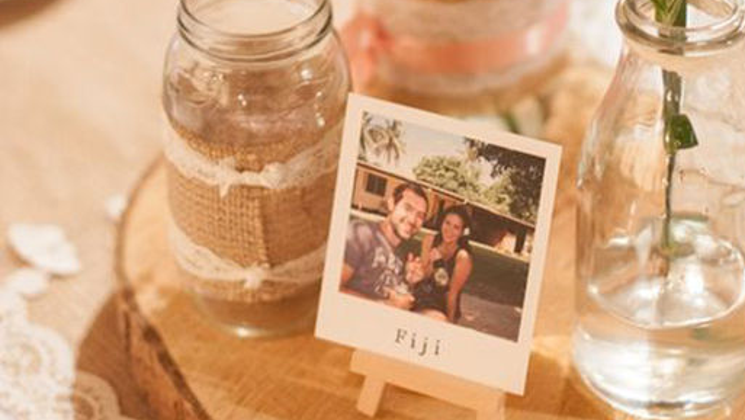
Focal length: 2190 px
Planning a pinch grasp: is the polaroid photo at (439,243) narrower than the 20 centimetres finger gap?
Yes
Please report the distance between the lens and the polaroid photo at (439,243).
83.0 centimetres
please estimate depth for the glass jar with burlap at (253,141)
85.5 centimetres
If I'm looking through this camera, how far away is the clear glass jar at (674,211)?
81.9 centimetres
